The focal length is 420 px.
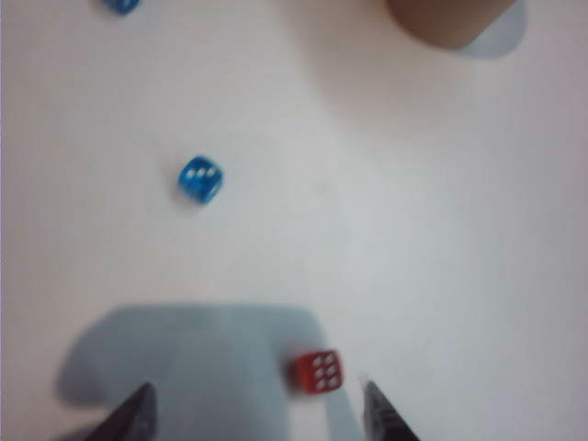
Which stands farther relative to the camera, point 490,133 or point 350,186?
point 490,133

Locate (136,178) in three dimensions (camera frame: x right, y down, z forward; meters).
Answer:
(-0.057, -0.014, 0.146)

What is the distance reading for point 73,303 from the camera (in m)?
0.130

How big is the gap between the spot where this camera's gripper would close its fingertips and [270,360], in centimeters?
4.4

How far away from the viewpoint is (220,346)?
0.447 ft

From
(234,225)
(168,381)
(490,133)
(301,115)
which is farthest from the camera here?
(490,133)

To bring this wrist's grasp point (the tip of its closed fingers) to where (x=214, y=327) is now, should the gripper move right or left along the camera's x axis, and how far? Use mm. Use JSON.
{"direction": "left", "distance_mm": 19}

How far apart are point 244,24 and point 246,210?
0.270ft

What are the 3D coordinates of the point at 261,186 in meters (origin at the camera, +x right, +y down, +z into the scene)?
(-0.014, -0.012, 0.157)

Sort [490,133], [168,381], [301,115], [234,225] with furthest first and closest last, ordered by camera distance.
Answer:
[490,133]
[301,115]
[234,225]
[168,381]

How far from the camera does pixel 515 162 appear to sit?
19.0 cm

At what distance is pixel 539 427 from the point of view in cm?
15.5

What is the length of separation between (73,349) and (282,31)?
0.473ft

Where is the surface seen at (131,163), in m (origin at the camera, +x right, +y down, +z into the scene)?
(-0.059, -0.019, 0.147)

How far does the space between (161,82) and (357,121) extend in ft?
0.261

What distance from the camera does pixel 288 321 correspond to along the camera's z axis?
5.68 inches

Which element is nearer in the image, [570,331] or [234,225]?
[234,225]

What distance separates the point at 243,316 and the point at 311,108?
0.087 metres

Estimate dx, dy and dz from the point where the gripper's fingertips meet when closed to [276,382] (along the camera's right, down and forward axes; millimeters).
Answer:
(1, 16, 41)

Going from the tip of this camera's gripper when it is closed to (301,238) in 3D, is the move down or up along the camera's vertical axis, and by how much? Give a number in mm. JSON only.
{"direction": "up", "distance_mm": 30}

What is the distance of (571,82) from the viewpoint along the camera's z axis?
0.702 ft

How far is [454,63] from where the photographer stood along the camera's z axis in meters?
0.198

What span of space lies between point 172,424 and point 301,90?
0.428 feet

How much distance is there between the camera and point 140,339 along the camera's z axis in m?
0.131

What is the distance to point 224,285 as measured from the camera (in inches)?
5.61

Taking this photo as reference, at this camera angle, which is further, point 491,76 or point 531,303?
point 491,76

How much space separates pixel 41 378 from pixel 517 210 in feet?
0.613
